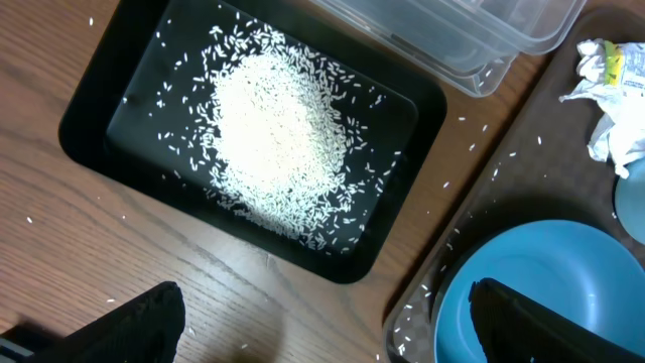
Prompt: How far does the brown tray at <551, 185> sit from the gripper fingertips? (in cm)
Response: 31.9 cm

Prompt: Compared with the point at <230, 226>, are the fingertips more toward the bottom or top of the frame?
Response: bottom

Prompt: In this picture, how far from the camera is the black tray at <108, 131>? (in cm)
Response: 28.7 cm

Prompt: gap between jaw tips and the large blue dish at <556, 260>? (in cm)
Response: 31.9 cm

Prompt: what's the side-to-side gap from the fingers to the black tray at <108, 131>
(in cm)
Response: left by 19.1 cm

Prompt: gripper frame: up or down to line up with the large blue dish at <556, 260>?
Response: down

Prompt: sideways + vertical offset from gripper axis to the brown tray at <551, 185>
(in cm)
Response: right by 22.4 cm, then down by 7.1 cm

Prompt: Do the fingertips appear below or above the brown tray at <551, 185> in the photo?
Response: below

